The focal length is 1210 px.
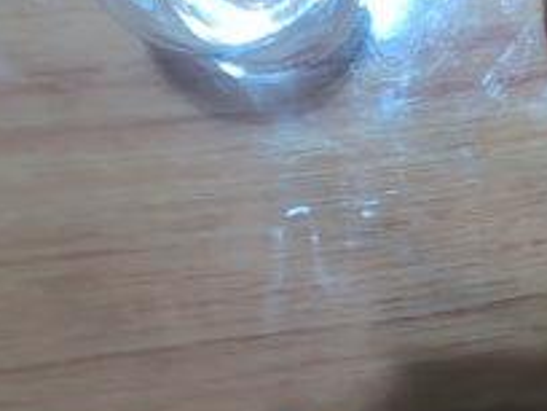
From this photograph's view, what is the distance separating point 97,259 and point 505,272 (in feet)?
0.474

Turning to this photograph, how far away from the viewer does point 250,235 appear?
0.432 m

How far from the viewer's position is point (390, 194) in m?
0.426

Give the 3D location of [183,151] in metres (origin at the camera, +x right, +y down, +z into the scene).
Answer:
(-0.032, -0.019, 0.432)

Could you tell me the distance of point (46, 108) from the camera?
1.430ft

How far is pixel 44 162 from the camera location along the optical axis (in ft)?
1.434

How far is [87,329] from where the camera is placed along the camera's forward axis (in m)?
0.439

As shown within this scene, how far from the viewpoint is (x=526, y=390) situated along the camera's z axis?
1.398 feet

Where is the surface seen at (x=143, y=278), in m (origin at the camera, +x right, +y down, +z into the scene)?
(-0.046, 0.025, 0.436)

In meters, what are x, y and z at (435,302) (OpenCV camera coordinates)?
(0.057, 0.034, 0.427)

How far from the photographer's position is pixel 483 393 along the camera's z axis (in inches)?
16.84

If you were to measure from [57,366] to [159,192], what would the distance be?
7.2cm

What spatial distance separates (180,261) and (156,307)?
18 millimetres

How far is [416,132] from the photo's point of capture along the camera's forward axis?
424 mm

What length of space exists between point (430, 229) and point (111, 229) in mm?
113

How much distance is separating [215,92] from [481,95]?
3.69 inches

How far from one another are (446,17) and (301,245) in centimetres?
9.5

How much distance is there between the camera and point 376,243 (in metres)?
0.428
